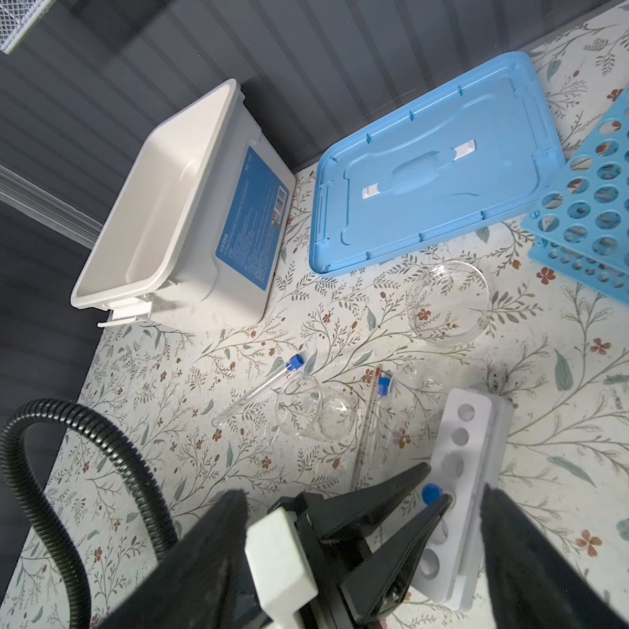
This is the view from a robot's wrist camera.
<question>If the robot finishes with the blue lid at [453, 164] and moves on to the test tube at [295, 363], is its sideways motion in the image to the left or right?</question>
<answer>left</answer>
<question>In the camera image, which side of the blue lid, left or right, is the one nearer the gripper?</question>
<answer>left</answer>
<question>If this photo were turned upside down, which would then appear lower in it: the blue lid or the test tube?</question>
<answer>the blue lid</answer>
